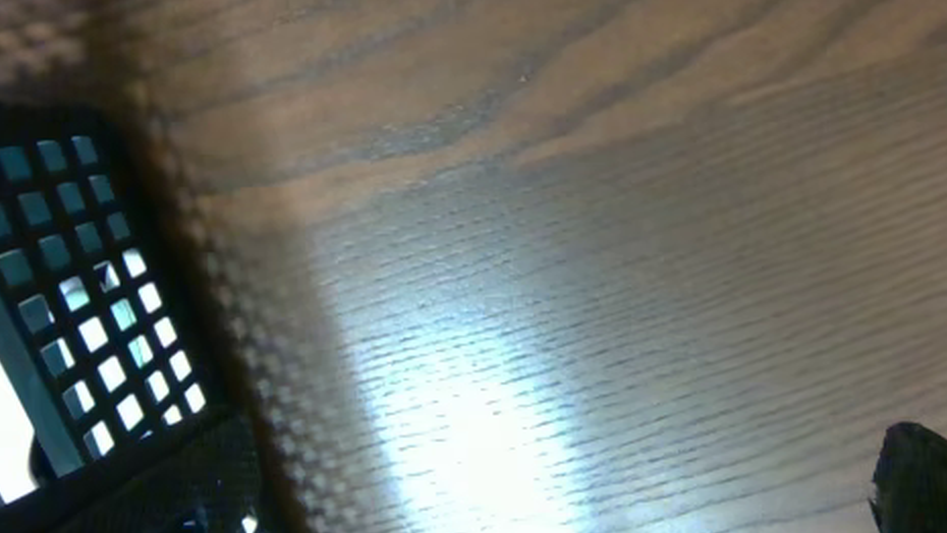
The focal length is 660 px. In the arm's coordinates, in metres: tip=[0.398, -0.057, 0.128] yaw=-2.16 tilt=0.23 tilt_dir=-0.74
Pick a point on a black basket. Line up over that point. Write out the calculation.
Black basket: pixel (29, 196)
Going straight down, the gripper lands at: (547, 245)
Offset right in the picture ≈ -0.135 m
Offset up in the picture ≈ 0.026 m
Picture right, in the arm's axes = (cos(yaw), sin(yaw)) = (cos(-2.16), sin(-2.16)) = (-0.556, -0.831)
Picture up, in the arm's axes = (-sin(yaw), cos(yaw)) = (0.831, -0.556)
Move = offset right × picture right + offset up × picture up = -0.135 × (-0.556, -0.831) + 0.026 × (0.831, -0.556) = (0.097, 0.098) m
Target = tip + move = (0.398, -0.057) + (0.097, 0.098) = (0.495, 0.041) m
Length of the move = √(0.097² + 0.098²) = 0.138 m
Lined up to begin with (within 0.02 m)? 0.138 ≥ 0.02, so no
